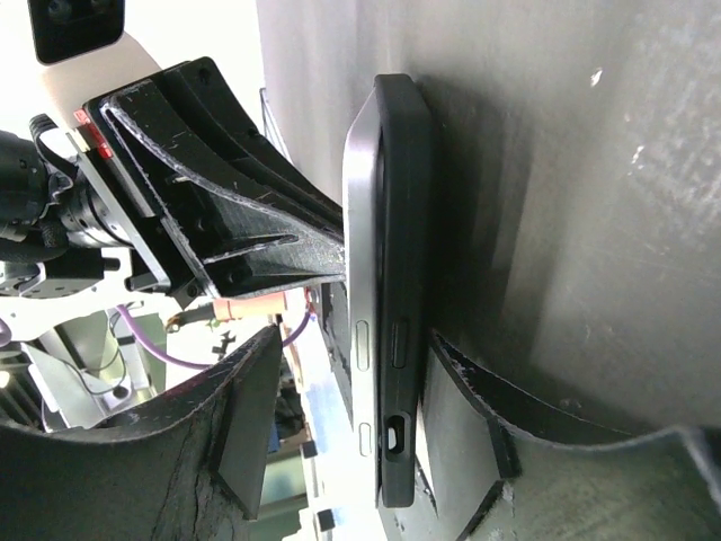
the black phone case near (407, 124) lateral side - right
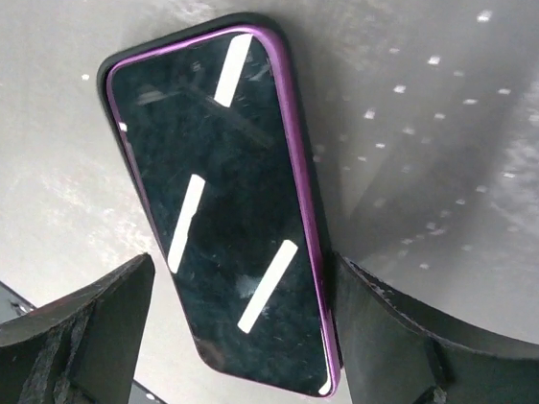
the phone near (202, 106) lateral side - left
